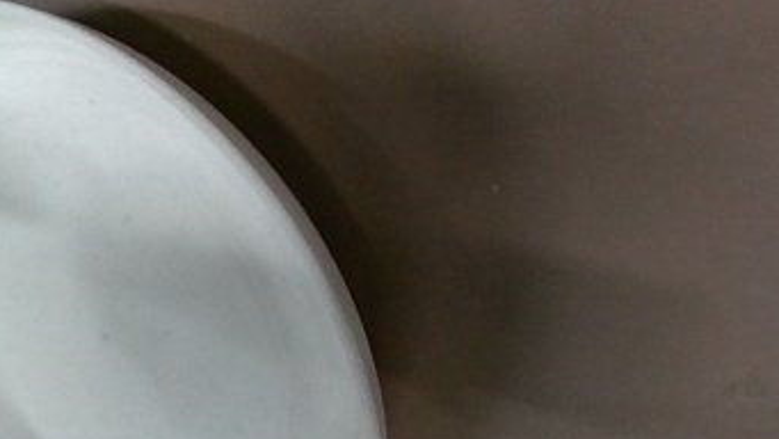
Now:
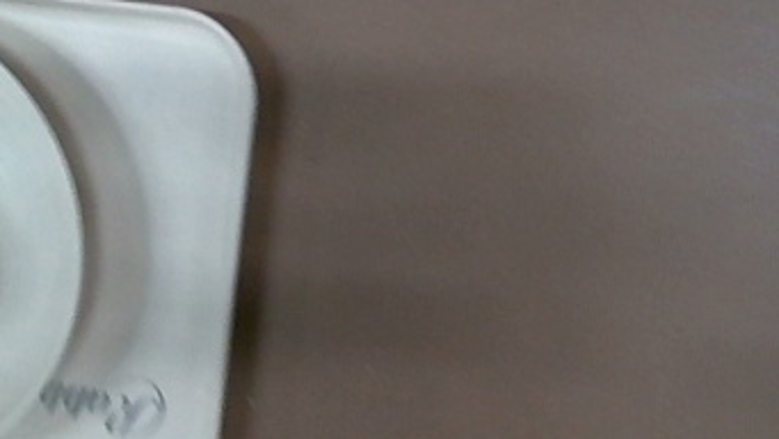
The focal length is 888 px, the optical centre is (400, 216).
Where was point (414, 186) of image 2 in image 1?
out of view
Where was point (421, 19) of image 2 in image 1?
out of view
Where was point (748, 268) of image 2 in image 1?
out of view
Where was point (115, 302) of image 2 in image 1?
out of view
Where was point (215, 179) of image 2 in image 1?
out of view
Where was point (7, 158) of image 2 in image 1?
out of view
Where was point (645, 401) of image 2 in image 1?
out of view
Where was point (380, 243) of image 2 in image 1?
out of view
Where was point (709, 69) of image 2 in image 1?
out of view
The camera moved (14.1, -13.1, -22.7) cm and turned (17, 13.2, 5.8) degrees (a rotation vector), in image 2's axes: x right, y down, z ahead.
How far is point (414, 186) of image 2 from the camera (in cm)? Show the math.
In image 1: out of view, so can't triangulate
Estimated depth ≈ 35.0 cm
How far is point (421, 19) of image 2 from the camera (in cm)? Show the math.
In image 1: out of view, so can't triangulate
Estimated depth ≈ 34.2 cm
